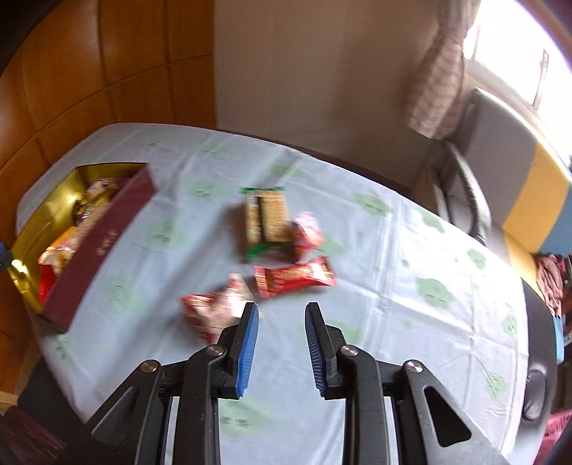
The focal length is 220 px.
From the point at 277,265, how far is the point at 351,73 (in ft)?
3.699

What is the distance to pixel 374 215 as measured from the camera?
309 millimetres

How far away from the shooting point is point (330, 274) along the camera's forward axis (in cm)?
23.3

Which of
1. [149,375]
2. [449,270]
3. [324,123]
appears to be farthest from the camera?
[324,123]

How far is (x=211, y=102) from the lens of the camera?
120.4 cm

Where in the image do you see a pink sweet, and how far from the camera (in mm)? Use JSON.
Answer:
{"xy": [306, 233], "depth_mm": 234}

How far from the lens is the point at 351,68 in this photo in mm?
783

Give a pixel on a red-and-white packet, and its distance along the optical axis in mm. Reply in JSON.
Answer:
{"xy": [215, 308], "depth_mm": 181}

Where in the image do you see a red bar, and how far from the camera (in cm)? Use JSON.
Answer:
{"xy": [295, 277], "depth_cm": 22.0}

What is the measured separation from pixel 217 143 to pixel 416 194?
1.050 m

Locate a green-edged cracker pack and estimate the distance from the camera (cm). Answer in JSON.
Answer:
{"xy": [266, 222], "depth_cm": 25.5}

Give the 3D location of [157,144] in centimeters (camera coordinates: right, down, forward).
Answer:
(-29.2, -24.9, 41.4)

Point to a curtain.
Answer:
[436, 72]

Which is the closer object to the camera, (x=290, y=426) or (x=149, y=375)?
(x=149, y=375)

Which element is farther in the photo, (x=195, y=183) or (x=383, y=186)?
(x=383, y=186)

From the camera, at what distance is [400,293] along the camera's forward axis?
0.237m

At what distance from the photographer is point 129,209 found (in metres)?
0.256

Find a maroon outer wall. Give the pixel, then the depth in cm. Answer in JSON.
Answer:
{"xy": [97, 247], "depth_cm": 20.5}

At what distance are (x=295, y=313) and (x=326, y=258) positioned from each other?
7.2cm

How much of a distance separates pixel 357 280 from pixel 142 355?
24.7cm

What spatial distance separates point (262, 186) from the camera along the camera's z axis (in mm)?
325

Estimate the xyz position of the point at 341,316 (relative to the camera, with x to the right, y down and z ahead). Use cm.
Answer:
(6.3, 6.9, 21.7)

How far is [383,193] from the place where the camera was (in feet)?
1.131
